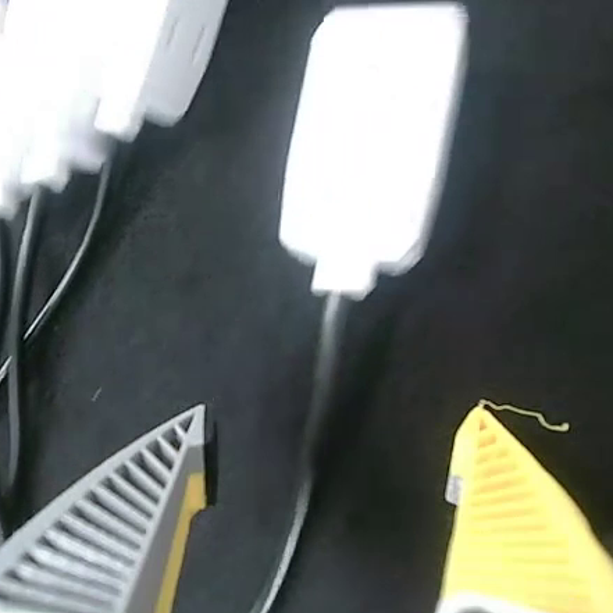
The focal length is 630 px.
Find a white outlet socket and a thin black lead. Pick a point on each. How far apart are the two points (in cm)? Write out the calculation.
White outlet socket: pixel (376, 132), depth ≈ 13.2 cm
Thin black lead: pixel (302, 487), depth ≈ 14.5 cm
Difference in the image plane ≈ 7.8 cm
Depth difference = 14.5 − 13.2 = 1.3 cm
Total distance = √(difference in the image plane² + depth difference²) = √(7.8² + 1.3²) = 7.9 cm
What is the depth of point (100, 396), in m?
0.167
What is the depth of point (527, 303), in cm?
13.5
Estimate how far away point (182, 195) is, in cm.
16.7
